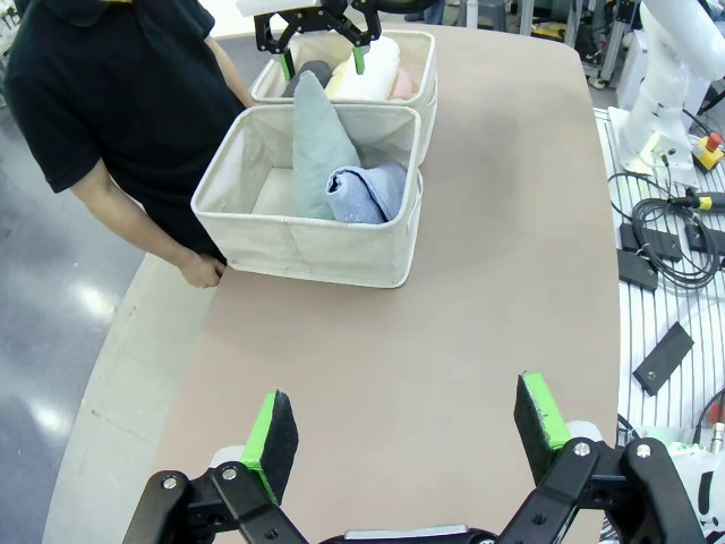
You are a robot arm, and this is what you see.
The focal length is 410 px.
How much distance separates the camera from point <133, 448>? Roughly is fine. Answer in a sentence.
It's 1.3 m away.
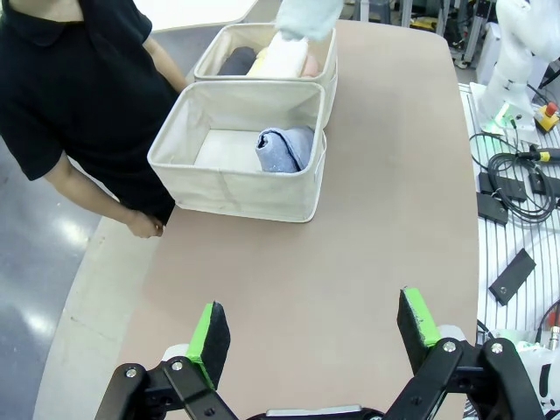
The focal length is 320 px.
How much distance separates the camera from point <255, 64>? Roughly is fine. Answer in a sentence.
It's 0.7 m away.
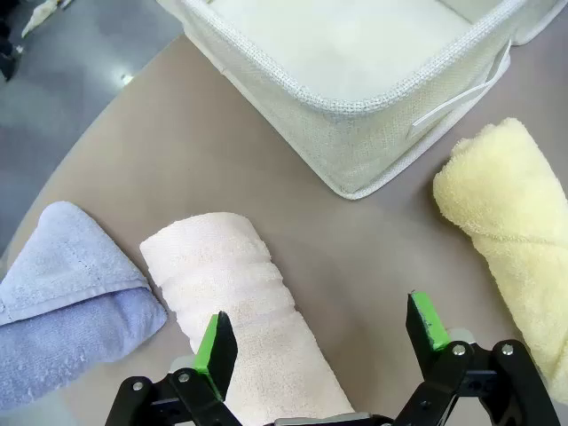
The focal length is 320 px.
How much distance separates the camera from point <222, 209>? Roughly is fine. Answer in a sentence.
It's 0.3 m away.
